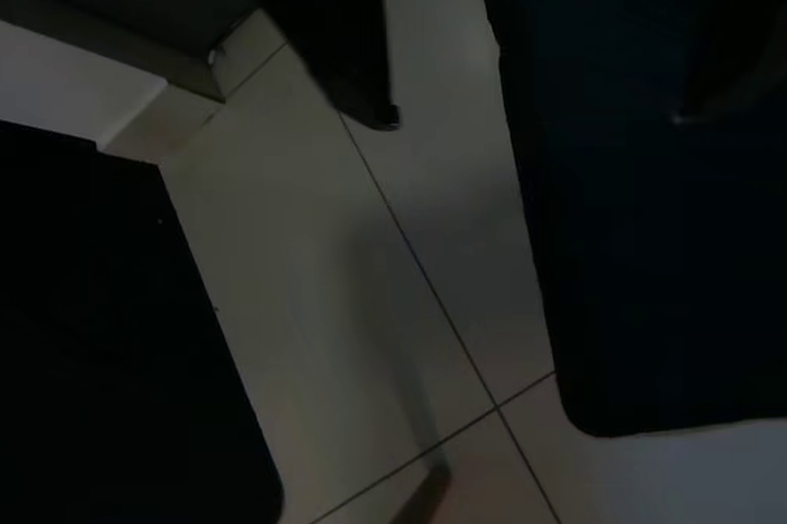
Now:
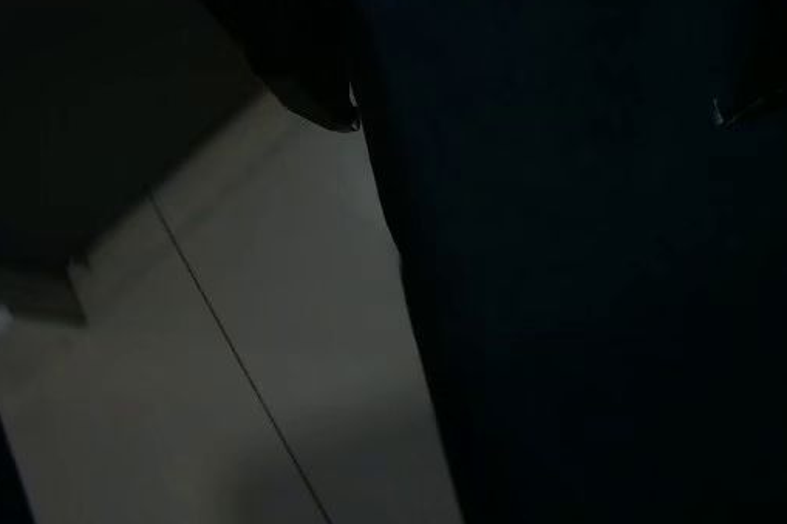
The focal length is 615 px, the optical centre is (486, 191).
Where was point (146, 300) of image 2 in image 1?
[273, 86]
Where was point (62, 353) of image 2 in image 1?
[208, 128]
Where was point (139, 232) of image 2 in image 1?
[266, 25]
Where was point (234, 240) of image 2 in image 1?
hidden
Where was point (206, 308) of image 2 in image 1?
[324, 94]
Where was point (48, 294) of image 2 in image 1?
[194, 77]
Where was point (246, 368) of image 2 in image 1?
[358, 148]
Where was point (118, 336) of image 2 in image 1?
[252, 116]
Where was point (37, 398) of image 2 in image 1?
[192, 164]
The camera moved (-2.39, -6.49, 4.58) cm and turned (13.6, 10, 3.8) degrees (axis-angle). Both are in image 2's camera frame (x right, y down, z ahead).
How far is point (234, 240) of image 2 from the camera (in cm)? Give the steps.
Match in image 1: hidden, so can't triangulate
Estimated depth ≈ 79.3 cm
